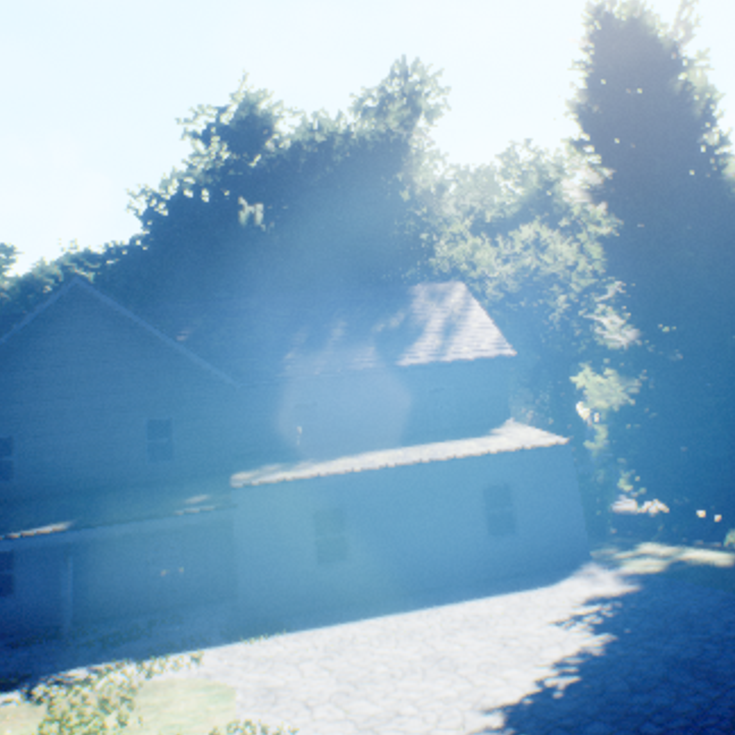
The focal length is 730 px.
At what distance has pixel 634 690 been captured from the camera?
10.6 m

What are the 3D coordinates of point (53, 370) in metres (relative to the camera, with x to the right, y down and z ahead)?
(-10.65, -0.09, 25.64)

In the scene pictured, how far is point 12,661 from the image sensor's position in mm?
19668

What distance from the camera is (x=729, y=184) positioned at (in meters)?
17.9

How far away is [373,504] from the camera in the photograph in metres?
21.6

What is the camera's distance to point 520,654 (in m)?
13.3

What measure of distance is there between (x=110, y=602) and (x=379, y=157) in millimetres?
26048

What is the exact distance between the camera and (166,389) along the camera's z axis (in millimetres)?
26080

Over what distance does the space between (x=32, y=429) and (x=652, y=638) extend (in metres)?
20.3

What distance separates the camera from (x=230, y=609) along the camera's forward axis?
2279 cm

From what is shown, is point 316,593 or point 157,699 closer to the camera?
point 157,699

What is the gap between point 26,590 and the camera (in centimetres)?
2465

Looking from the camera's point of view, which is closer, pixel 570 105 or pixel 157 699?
pixel 157 699

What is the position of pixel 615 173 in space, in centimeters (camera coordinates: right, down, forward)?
(680, -534, 1891)

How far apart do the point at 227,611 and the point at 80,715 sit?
29.2ft

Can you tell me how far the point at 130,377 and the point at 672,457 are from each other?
1789 centimetres

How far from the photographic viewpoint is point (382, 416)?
88.6ft

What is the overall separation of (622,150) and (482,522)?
37.3 ft

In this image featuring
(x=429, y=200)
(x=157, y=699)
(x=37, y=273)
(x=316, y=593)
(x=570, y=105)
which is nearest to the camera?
(x=157, y=699)

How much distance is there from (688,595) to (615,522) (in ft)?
38.7

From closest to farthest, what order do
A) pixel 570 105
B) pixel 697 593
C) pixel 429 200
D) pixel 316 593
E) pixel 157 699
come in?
pixel 157 699 → pixel 697 593 → pixel 570 105 → pixel 316 593 → pixel 429 200

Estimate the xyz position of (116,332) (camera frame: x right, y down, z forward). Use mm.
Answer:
(-8746, -1423, 26108)

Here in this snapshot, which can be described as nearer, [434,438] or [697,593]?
[697,593]
